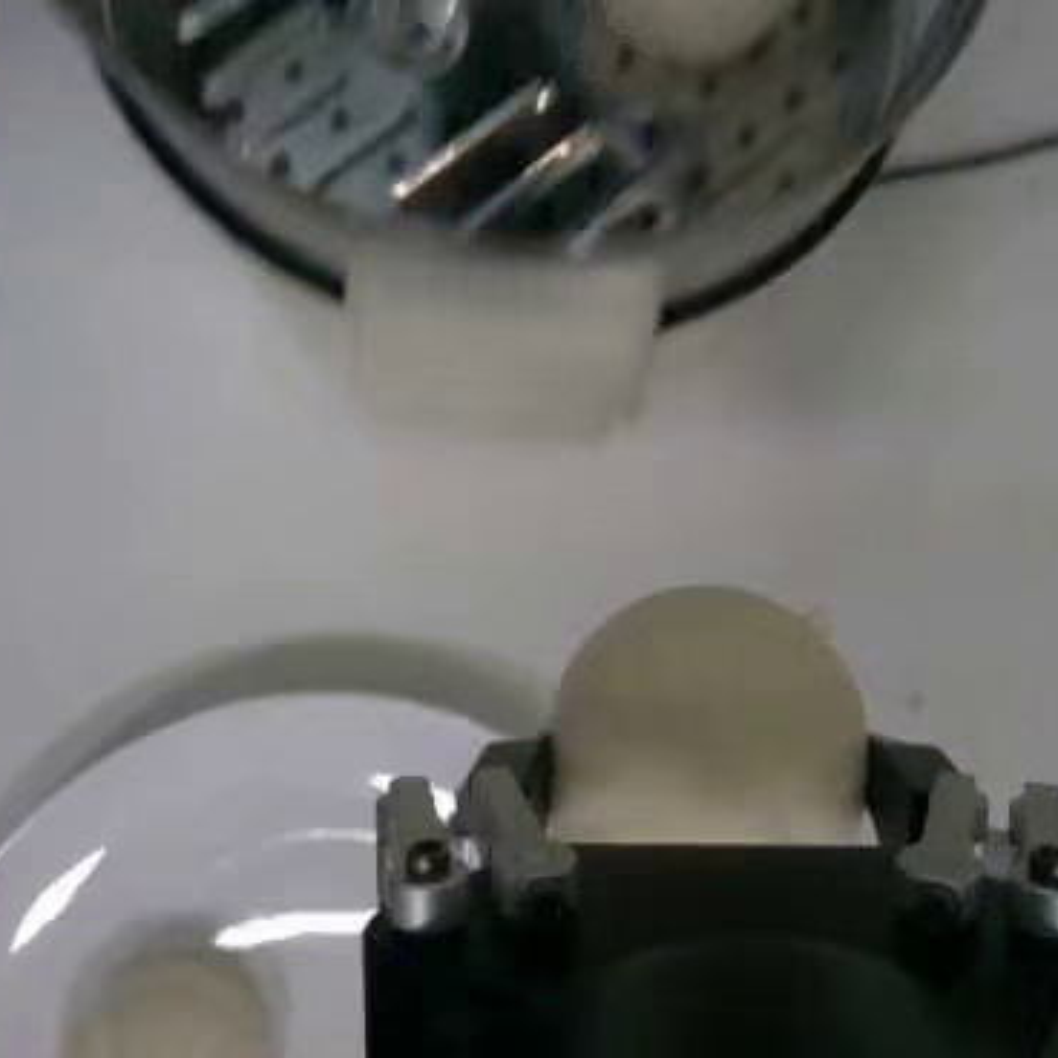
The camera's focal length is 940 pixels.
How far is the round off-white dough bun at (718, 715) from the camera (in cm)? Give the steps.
True size ≈ 7.4 cm
Opposite edges: (555, 713), (862, 717)
Size in pixels = √((862 - 555)² + (717 - 713)²) = 307 px
Distance = focal length · true size / size in pixels = 940 · 7.4 / 307 = 22.7 cm
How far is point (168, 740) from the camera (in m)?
0.390
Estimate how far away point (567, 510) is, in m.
0.454
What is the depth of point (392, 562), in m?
0.439
